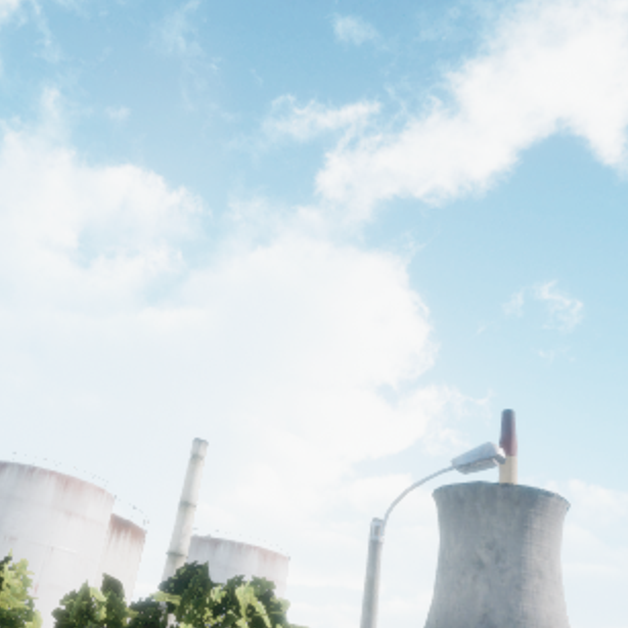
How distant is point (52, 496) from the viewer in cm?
4826

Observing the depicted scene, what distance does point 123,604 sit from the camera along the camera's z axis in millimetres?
22983

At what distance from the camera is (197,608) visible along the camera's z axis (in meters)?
25.1

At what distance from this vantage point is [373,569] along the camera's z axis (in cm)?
1217

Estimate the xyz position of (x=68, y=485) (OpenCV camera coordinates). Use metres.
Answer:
(-20.02, 14.20, 49.36)

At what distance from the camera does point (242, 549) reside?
64.9 meters

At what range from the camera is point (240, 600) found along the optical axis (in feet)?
83.1

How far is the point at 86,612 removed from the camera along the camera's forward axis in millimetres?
22789

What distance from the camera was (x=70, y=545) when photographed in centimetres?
4818

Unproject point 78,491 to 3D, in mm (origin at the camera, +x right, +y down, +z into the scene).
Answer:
(-19369, 14829, 49872)

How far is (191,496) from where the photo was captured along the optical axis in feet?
199

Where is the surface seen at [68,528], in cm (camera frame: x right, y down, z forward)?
(-1971, 1740, 4836)
